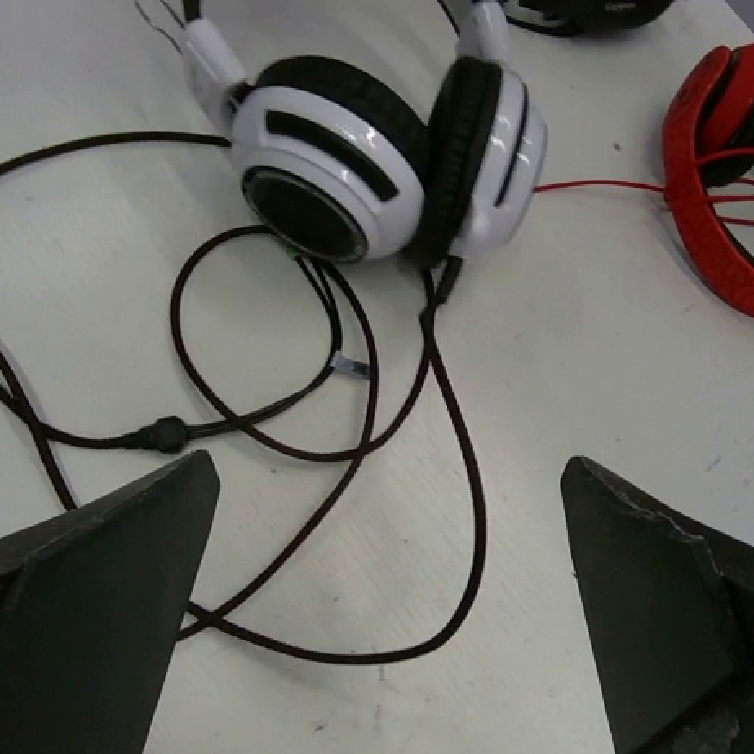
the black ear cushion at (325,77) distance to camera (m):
0.255
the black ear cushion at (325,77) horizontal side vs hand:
left
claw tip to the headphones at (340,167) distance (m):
0.162
